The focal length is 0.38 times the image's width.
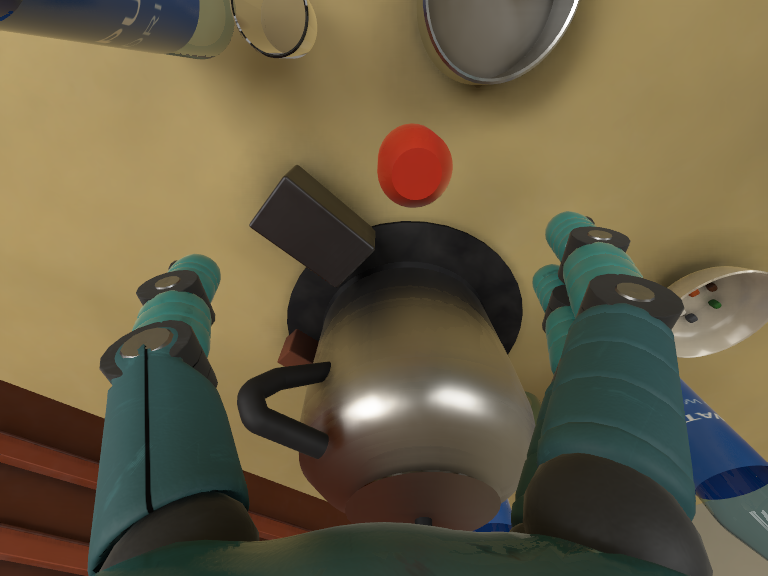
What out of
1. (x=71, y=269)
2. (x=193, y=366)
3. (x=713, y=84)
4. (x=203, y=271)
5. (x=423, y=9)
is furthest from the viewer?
(x=71, y=269)

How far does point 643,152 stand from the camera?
288mm

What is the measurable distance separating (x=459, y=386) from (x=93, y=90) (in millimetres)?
377

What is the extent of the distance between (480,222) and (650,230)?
0.185 meters

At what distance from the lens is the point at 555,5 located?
0.735 feet

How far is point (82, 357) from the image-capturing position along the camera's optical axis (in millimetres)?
424

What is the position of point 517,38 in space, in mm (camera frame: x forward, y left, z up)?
(238, -103, 193)

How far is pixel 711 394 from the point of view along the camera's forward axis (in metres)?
0.484

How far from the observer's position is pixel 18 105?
262mm

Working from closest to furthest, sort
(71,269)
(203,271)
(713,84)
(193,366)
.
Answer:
(193,366) → (203,271) → (713,84) → (71,269)

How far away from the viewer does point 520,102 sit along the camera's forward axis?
0.870 ft

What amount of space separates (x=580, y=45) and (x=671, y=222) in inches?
8.26

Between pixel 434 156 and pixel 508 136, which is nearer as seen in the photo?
pixel 434 156

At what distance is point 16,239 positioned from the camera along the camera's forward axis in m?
0.328

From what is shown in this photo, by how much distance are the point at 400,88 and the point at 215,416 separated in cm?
27.9

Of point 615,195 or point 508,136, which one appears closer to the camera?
point 508,136

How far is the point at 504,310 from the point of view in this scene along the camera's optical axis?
38.1cm

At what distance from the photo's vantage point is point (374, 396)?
8.23 inches

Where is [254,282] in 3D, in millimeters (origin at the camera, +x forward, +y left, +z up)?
(361, 152, 6)

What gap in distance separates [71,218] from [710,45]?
1.961 ft

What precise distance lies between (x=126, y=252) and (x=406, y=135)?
0.344m

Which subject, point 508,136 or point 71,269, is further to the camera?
point 71,269

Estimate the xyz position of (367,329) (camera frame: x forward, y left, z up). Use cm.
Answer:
(25.9, 1.4, -3.5)
